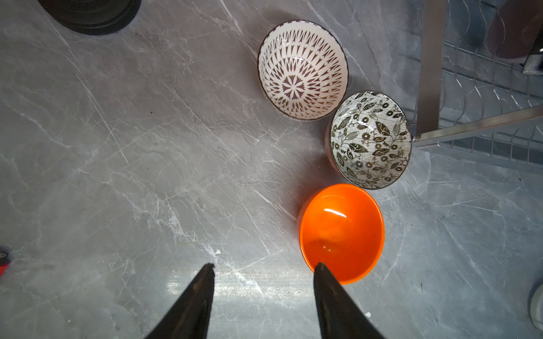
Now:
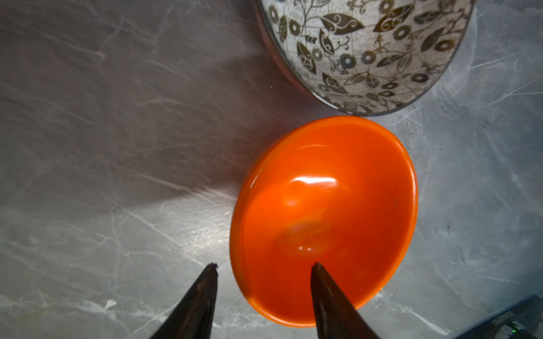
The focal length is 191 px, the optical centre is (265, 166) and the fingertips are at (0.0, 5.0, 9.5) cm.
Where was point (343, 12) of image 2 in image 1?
[359, 144]
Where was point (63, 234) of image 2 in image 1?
[215, 207]
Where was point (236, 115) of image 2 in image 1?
[301, 175]
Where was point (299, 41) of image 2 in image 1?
[338, 151]
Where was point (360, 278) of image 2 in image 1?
[353, 270]
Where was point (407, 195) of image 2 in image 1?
[380, 233]
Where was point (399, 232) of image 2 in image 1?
[374, 251]
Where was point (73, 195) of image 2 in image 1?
[226, 191]
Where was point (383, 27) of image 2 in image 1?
[376, 154]
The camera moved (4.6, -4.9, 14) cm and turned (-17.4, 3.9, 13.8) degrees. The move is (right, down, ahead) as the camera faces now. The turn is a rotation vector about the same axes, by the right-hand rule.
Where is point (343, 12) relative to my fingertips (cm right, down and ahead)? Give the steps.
Match in image 1: (359, 144)
Lens distortion: small, but non-square pixels can throw off triangulation
Depth by eye ≈ 12.7 cm
Right of the camera ≈ 5.2 cm
Down from the camera ≈ -9.6 cm
Offset = (right, down, depth) - fingertips = (5.2, -9.6, 12.7) - (0.0, 5.0, 9.5) = (5.2, -14.6, 3.2) cm
If I closed now, would that point be between the fingertips? no
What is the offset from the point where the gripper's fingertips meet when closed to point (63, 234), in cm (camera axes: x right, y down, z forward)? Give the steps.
Match in image 1: (215, 207)
Lens distortion: small
With the camera's turn undone = (215, 207) rotated by (17.4, -3.9, -13.8) degrees = (207, 161)
Parallax in x = 207 - 63 = 144 px
Pixels from centre = 207 - 265 = -58 px
Depth = (focal length · move right - pixels from centre · move ahead) / parallax = (191 · 4.6 - (-58) · 14) / 144 = (878.6 - (-812)) / 144 = 1690.6 / 144 = 11.7 cm
Right of the camera ≈ -12.4 cm
Down from the camera ≈ 3.9 cm
Offset = (right, down, depth) - fingertips = (-12.4, 3.9, 11.7) - (0.0, 5.0, 9.5) = (-12.4, -1.1, 2.2) cm
If I closed now, would that point be between the fingertips? no
